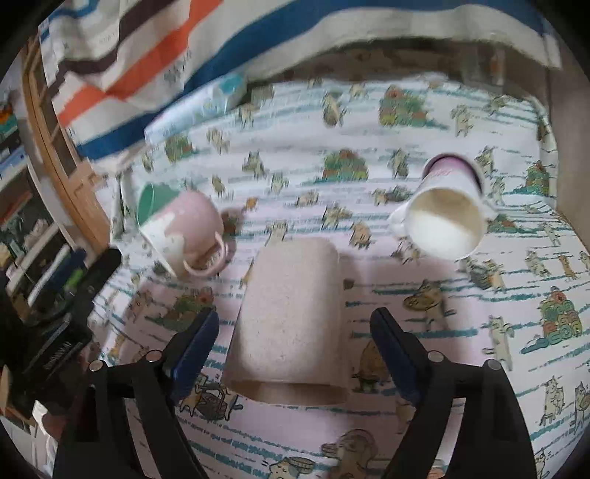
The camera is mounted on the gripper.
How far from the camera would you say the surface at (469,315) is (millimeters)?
Approx. 138 millimeters.
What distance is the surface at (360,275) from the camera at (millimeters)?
Approx. 204 millimeters.
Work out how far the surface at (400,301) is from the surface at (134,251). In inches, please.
Approx. 18.0 inches.
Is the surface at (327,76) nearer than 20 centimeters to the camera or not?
No.
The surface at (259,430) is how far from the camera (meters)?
Approx. 0.119 meters.
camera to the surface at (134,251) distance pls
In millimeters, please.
Approx. 371 millimeters.
